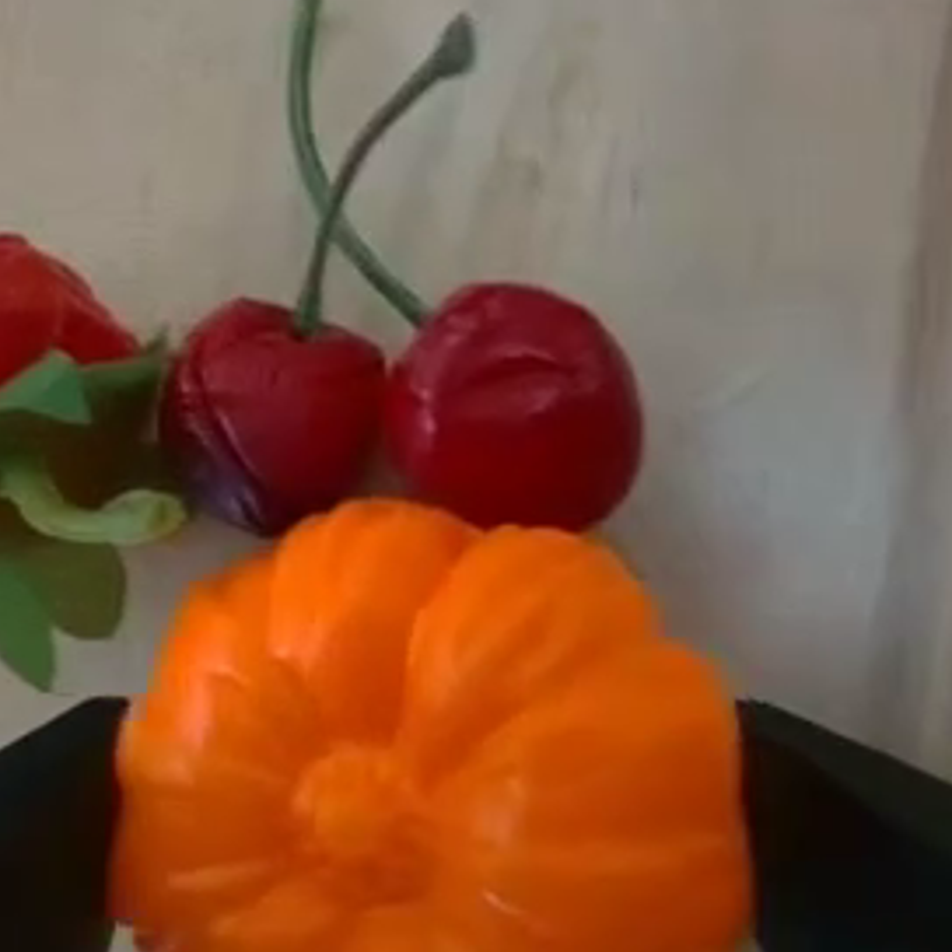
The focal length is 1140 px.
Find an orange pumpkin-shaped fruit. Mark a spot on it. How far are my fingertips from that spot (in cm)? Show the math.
Where the fingertips would meet: pixel (429, 747), depth ≈ 11.0 cm
Orange pumpkin-shaped fruit: pixel (435, 852), depth ≈ 8.5 cm
Forward = object depth − fingertip depth = 8.5 − 11.0 = -2.5 cm
Right of the fingertips ≈ -0.2 cm
Down from the fingertips ≈ 0.4 cm
Total distance = √(forward² + right² + down²) = √((-2.5)² + (-0.2)² + 0.4²) = 2.5 cm
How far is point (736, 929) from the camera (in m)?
0.084
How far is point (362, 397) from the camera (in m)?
0.105
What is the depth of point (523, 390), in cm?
9.8
